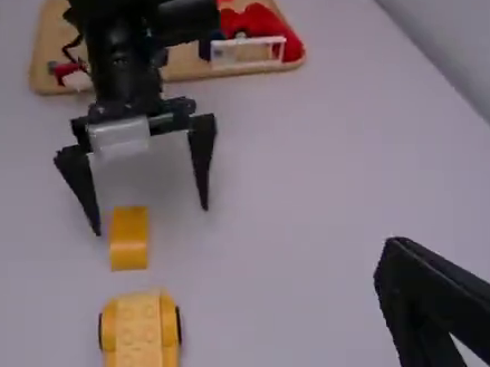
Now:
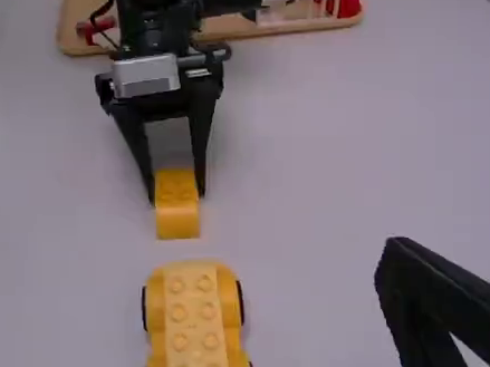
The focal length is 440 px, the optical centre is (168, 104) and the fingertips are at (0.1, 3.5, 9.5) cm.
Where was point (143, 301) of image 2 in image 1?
[99, 326]
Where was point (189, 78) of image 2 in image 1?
[155, 124]
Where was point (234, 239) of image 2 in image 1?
[178, 269]
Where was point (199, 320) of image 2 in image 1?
[143, 343]
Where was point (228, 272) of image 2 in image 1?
[169, 301]
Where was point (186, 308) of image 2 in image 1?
[133, 333]
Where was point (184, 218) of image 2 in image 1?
[135, 251]
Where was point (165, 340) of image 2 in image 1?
[116, 360]
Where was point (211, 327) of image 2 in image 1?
[152, 348]
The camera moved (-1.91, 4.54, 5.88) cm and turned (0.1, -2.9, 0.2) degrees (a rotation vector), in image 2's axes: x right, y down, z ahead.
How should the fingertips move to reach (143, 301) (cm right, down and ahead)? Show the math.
Match in image 1: (99, 326)
Lens distortion: small
With the camera's turn undone = (99, 326) rotated by (-0.1, 2.9, -0.2) degrees = (122, 326)
Parallax in y = 326 − 301 = 25 px
Pixels from centre = 326 − 104 = 222 px
Depth = (focal length × move down − pixels from centre × move ahead) ÷ parallax = (440 × 4.54 − 222 × 5.88) ÷ 25 = (1997.6 − 1305.36) ÷ 25 = 692.24 ÷ 25 = 27.7 cm
Right of the camera = (x − centre x) × depth ÷ focal length = (143 − 168) × 27.7 ÷ 440 = -1.6 cm
Down from the camera = (y − centre y) × depth ÷ focal length = (301 − 104) × 27.7 ÷ 440 = 12.4 cm
From the fingertips = (right, down, depth) − fingertips = (-1.6, 12.4, 27.7) − (0.1, 3.5, 9.5) = (-1.7, 8.9, 18.2) cm
Is that point where the fingertips would close? no
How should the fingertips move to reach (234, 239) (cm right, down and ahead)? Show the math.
Match in image 1: (178, 269)
Lens distortion: small
With the camera's turn undone = (178, 269) rotated by (-0.1, 2.9, -0.2) degrees = (201, 270)
Parallax in x = 201 − 234 = -33 px
Pixels from centre = 201 − 168 = 33 px
Depth = (focal length × move right − pixels from centre × move ahead) ÷ parallax = (440 × (-1.91) − 33 × 5.88) ÷ (-33) = (-840.4 − 194.04) ÷ (-33) = -1034.44 ÷ (-33) = 31.3 cm
Right of the camera = (x − centre x) × depth ÷ focal length = (234 − 168) × 31.3 ÷ 440 = 4.7 cm
Down from the camera = (y − centre y) × depth ÷ focal length = (239 − 104) × 31.3 ÷ 440 = 9.6 cm
From the fingertips = (right, down, depth) − fingertips = (4.7, 9.6, 31.3) − (0.1, 3.5, 9.5) = (4.6, 6.1, 21.8) cm
Is that point where the fingertips would close? no
